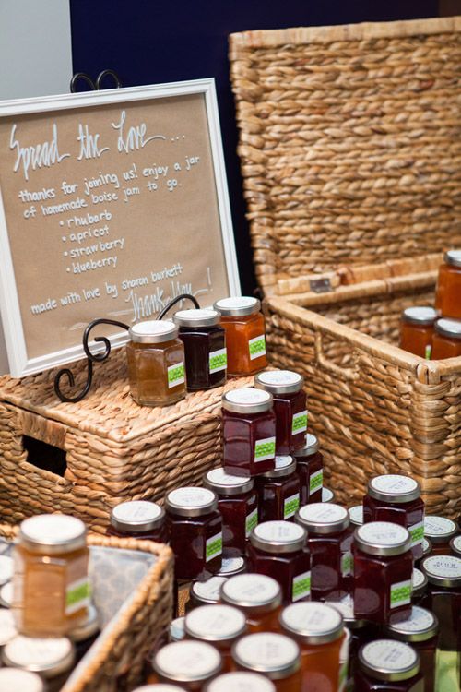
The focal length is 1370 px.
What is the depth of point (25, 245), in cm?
128.8
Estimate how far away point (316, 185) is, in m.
1.586
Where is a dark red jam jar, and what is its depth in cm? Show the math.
Pixel: (382, 571)
Opposite edges: (382, 521), (382, 624)
Size in pixels = 624 - 521 = 103 px
Actual size ≈ 8.7 cm
Depth = focal length × actual size / size in pixels = 1370 × 8.7 / 103 = 115.7 cm
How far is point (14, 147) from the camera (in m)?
1.276
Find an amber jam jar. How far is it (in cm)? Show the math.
Pixel: (51, 576)
Opposite edges: (47, 636), (53, 514)
Size in pixels = √((53 - 47)² + (636 - 514)²) = 122 px
Actual size ≈ 8.9 cm
Depth = focal length × actual size / size in pixels = 1370 × 8.9 / 122 = 99.9 cm
